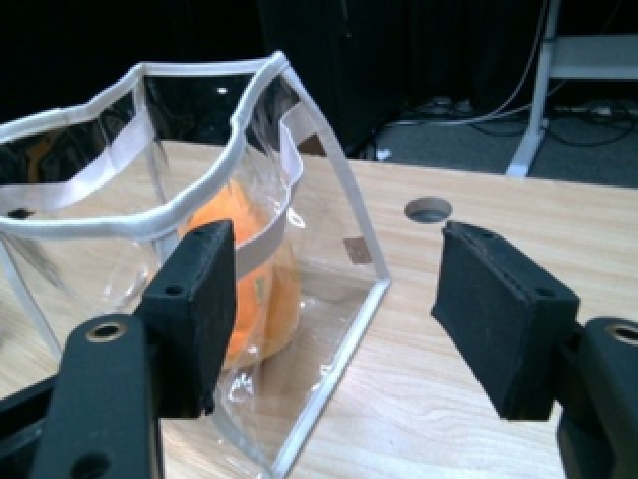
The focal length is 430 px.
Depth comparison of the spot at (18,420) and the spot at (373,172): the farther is the spot at (373,172).
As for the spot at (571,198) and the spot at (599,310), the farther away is the spot at (571,198).
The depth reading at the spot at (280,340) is 12.7 inches.
